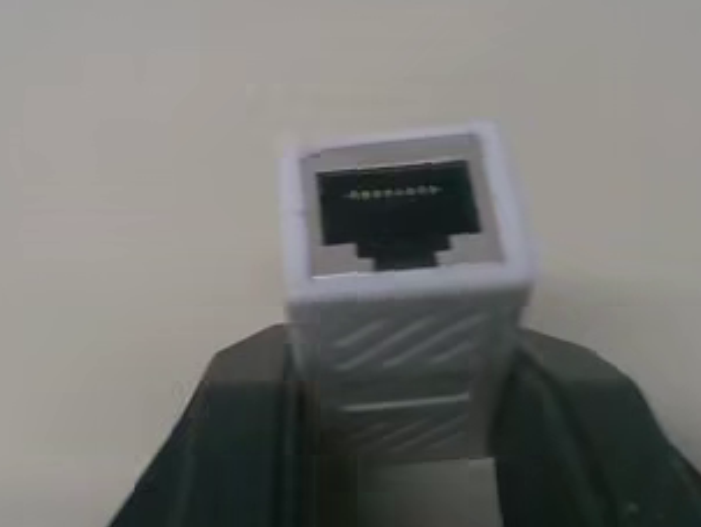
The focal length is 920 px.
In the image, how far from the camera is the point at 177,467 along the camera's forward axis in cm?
7.0

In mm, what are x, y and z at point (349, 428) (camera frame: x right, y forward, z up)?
(0, 90, -16)

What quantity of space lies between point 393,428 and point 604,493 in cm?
2.8

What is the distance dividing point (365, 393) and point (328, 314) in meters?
0.012

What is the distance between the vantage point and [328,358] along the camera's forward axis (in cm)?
8.2

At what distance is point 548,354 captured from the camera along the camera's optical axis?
0.085 meters

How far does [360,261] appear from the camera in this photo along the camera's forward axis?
7.9 cm

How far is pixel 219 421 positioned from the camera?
0.075m

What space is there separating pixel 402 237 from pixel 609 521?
1.13 inches

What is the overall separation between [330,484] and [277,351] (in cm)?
1.7

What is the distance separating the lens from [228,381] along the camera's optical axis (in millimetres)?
82

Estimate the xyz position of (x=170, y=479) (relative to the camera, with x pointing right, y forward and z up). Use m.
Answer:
(-0.014, 0.069, -0.017)

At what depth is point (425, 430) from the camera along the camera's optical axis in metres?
0.091

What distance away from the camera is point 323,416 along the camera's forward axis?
0.089 metres

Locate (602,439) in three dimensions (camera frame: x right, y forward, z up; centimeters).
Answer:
(1.9, 7.1, -1.4)

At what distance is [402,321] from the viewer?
79 mm
